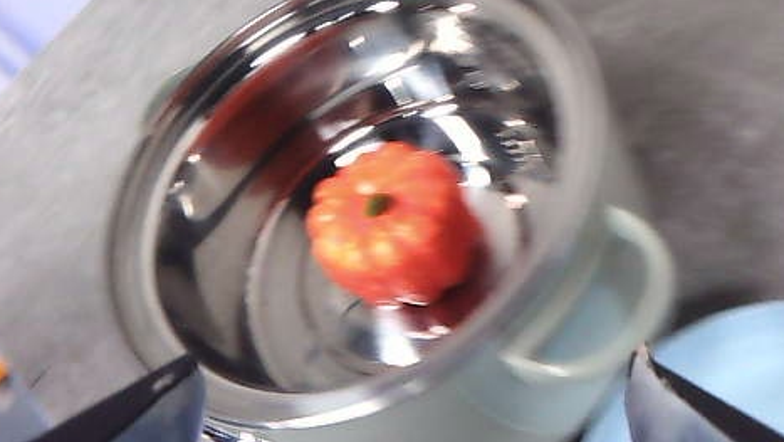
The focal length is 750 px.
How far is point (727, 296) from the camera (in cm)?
37.0
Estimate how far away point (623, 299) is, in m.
0.29
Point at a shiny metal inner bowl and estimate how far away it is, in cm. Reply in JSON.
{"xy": [439, 59], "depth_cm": 38.4}
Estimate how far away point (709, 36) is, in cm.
45.3
